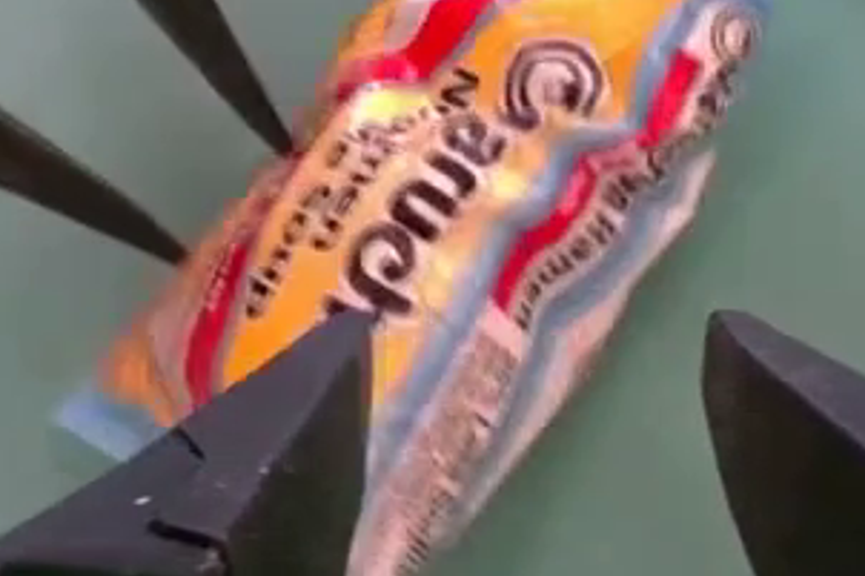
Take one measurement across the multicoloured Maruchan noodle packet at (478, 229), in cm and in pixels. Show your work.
Actual size: about 6.9 cm
Opposite edges: (319, 112), (611, 326)
Size in the image = sqrt((611 - 319)^2 + (326 - 112)^2) = 362 px
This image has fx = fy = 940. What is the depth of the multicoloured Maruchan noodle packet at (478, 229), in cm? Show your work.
Distance from the camera = focal length * actual size / size in the image = 940 * 6.9 / 362 = 17.9 cm
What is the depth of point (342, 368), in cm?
9.1
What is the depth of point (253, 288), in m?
0.17
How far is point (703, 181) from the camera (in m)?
0.18
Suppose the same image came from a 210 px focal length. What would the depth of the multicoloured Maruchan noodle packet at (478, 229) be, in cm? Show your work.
Distance from the camera = focal length * actual size / size in the image = 210 * 6.9 / 362 = 4.0 cm
